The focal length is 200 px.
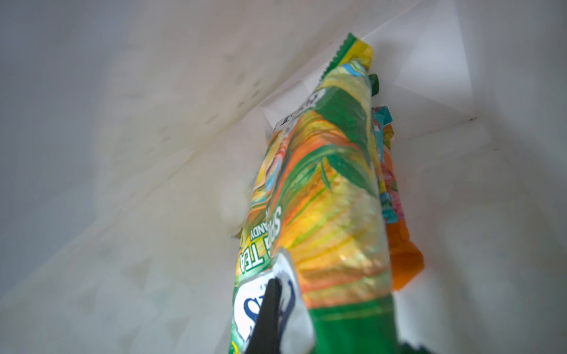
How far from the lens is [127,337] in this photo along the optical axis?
4.41 inches

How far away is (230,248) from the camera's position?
0.609 feet

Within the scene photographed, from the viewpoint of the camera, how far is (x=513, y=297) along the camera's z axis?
14.5 centimetres

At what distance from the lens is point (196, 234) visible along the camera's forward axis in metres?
0.161

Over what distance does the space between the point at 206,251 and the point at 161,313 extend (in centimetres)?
4.7

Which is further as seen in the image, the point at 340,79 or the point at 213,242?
the point at 213,242

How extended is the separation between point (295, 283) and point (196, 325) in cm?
11.6

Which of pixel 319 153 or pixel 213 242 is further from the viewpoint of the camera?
pixel 213 242

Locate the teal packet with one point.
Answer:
(384, 171)

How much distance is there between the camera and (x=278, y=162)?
0.455ft

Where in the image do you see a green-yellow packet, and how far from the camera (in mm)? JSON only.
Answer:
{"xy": [331, 214], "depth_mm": 75}

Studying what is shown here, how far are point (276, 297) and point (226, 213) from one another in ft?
0.401

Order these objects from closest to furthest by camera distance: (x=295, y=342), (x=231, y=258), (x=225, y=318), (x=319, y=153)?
(x=295, y=342) → (x=319, y=153) → (x=225, y=318) → (x=231, y=258)

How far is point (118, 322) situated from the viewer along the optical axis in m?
0.111

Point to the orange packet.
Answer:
(401, 255)

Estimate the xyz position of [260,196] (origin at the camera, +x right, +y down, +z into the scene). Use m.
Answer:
(-0.014, 0.014, 0.149)

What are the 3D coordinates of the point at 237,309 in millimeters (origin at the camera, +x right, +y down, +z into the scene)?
(-24, 71, 113)

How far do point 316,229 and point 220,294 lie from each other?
0.431ft

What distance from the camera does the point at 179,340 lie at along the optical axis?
0.433 ft

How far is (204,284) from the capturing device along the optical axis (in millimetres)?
157
